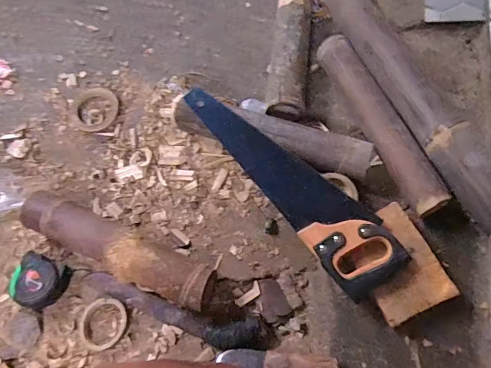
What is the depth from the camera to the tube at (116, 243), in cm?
65.3
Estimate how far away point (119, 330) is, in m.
0.64
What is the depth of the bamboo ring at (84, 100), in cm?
77.4
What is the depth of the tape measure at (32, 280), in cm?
65.3
